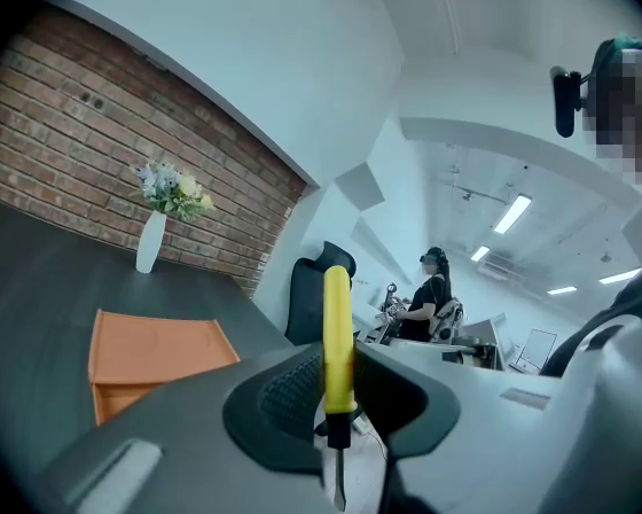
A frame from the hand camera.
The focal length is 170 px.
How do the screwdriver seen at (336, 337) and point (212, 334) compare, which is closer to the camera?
screwdriver seen at (336, 337)
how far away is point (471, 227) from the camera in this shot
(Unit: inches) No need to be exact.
115
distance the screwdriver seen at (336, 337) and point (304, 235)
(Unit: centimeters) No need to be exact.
85
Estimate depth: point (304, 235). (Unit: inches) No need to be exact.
36
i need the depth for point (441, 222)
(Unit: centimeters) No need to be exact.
337
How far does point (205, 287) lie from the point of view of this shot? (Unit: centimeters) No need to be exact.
61
